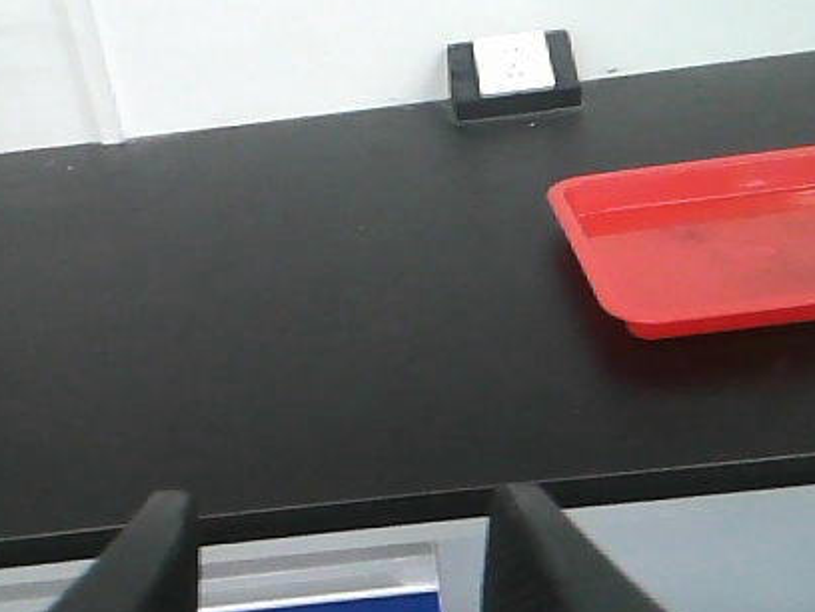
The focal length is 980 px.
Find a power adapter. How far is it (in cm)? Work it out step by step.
Position in the image: (520, 73)
Opposite edges: (451, 83), (574, 67)
Apparent size = √((574 - 451)² + (83 - 67)²) = 124 px
Actual size ≈ 14.4 cm
Depth = focal length × actual size / apparent size = 980 × 14.4 / 124 = 113.8 cm
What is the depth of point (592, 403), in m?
0.661
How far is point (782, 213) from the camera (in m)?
0.858
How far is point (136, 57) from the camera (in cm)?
121.7
